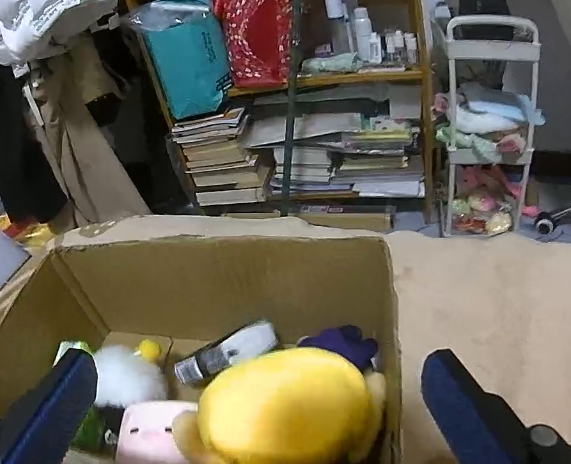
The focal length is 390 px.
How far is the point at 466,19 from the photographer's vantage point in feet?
1.94

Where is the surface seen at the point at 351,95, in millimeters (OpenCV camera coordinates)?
(173, -348, 958)

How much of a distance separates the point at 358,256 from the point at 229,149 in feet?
2.77

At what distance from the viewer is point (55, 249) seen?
261 mm

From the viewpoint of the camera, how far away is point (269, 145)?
1020 millimetres

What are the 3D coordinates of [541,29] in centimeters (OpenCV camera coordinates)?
(74.2, -57.9, 84.2)

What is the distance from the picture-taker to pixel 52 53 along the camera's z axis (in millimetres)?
793

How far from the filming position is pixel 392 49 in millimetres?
876

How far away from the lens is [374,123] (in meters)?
0.98

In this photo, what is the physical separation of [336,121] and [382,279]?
816 mm

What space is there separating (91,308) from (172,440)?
0.16 m

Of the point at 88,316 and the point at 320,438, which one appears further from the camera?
the point at 88,316

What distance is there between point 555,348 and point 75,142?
112.1 centimetres

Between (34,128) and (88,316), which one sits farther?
(34,128)

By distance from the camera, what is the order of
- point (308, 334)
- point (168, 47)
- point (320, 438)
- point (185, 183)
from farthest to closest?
1. point (185, 183)
2. point (168, 47)
3. point (308, 334)
4. point (320, 438)

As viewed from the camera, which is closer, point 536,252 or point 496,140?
point 536,252

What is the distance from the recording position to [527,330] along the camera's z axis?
10.84 inches

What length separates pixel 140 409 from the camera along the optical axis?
8.37 inches

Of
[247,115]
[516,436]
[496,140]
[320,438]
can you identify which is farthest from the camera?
[247,115]

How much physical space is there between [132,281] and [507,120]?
0.79m

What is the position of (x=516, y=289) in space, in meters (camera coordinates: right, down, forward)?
(0.211, 0.051, 0.311)

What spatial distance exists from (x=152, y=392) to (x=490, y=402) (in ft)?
0.73

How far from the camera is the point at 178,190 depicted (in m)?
1.19
